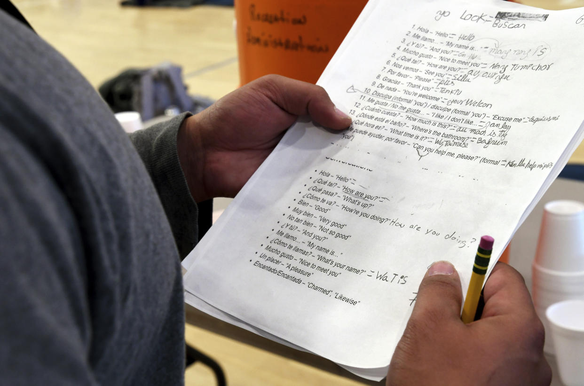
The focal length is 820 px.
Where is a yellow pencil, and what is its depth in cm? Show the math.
Position in the image: (477, 278)
Endpoints: (466, 322), (488, 236)
Size in the image = sqrt((488 - 466)^2 + (322 - 236)^2) = 89 px
Real size ≈ 5.3 cm
Distance = focal length * real size / size in the image = 820 * 5.3 / 89 = 48.8 cm
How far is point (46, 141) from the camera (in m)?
0.36
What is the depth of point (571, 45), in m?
0.58
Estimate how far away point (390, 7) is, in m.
0.67
